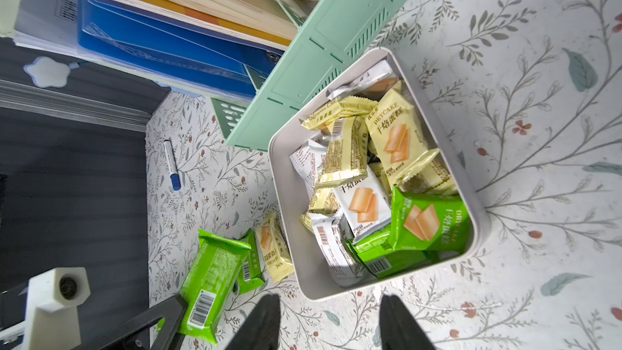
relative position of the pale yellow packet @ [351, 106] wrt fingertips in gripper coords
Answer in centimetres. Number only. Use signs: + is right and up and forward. (1.7, 2.5, 18.5)
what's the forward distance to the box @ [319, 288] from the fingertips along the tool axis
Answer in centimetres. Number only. 12.4
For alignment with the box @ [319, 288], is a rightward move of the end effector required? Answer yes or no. no
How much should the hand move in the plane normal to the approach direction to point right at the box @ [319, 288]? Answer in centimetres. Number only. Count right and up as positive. (-1.5, -14.5)
